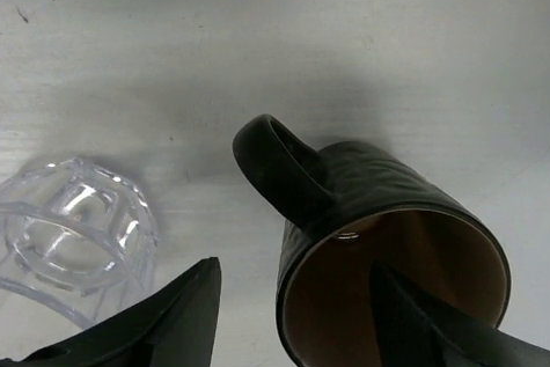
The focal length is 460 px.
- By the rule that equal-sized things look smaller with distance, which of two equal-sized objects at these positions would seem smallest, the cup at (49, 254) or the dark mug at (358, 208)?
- The cup
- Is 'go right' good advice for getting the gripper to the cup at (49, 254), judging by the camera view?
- No
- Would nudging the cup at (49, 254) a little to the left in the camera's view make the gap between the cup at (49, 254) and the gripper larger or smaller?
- Larger
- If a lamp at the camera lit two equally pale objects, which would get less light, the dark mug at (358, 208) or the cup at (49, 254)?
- The cup
